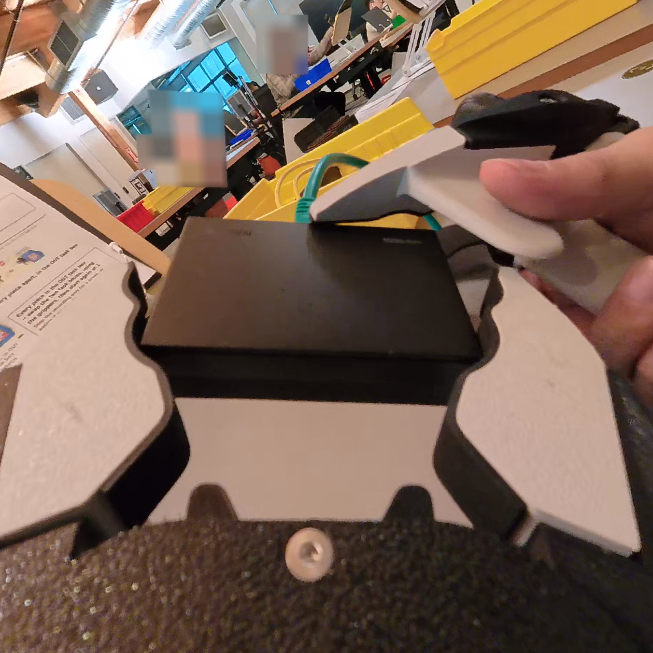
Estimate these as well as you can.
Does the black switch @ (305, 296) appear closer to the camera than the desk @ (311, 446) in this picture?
yes
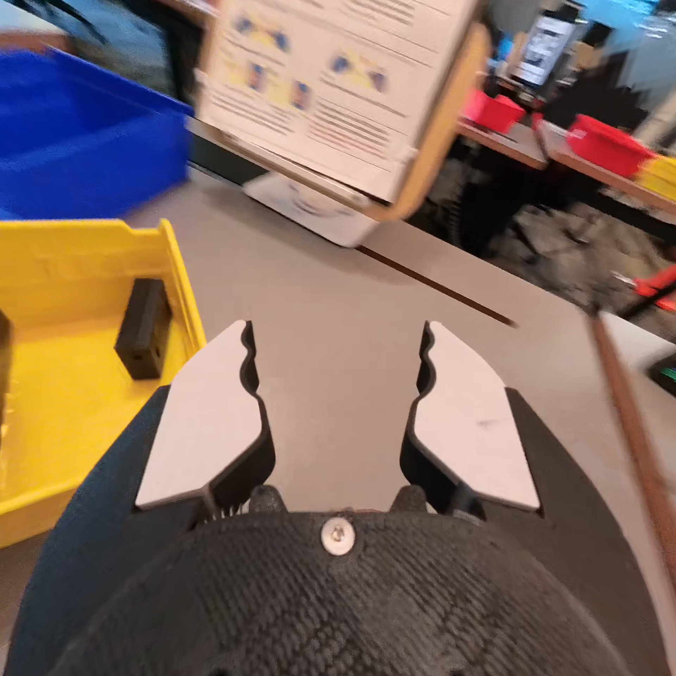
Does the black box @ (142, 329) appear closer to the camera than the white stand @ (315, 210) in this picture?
yes
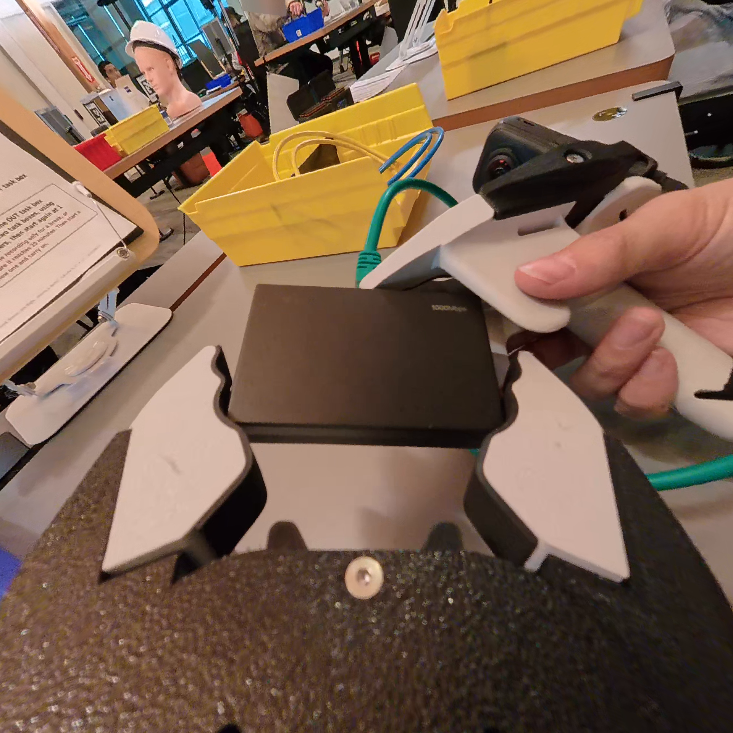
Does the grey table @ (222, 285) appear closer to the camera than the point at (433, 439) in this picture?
no
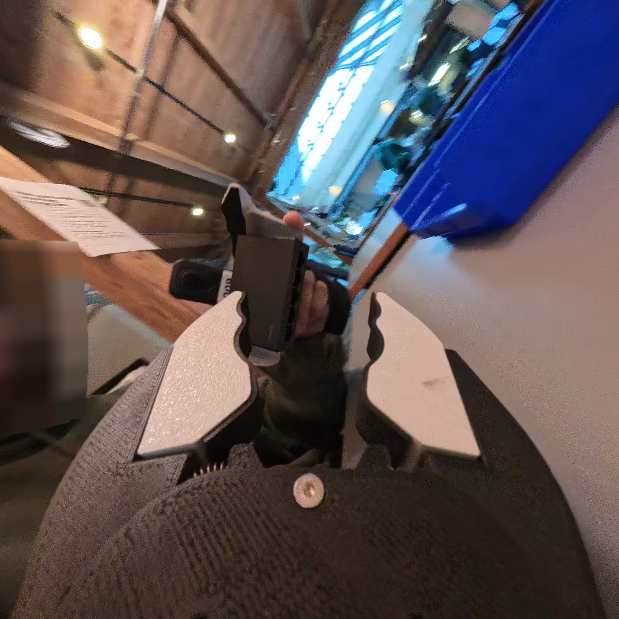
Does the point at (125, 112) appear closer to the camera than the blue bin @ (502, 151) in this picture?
no
